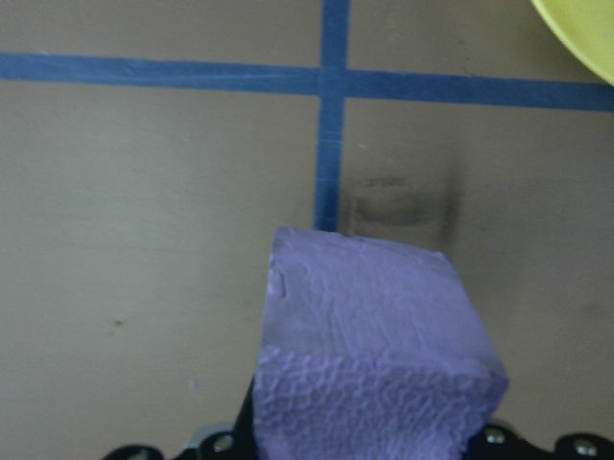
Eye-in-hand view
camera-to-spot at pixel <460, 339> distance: 11 centimetres
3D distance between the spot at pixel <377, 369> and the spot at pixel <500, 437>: 4 centimetres
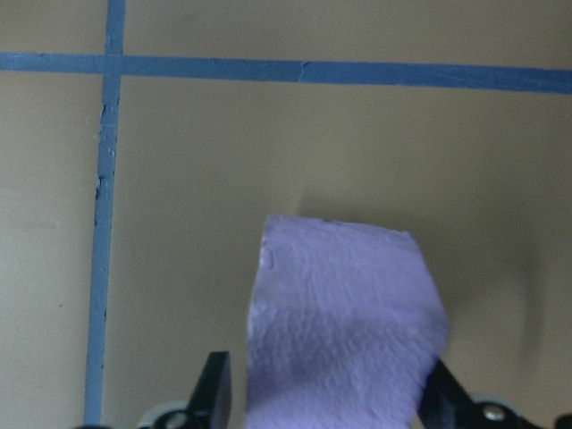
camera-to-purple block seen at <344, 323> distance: 13 centimetres
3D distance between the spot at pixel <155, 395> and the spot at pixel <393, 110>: 18 centimetres
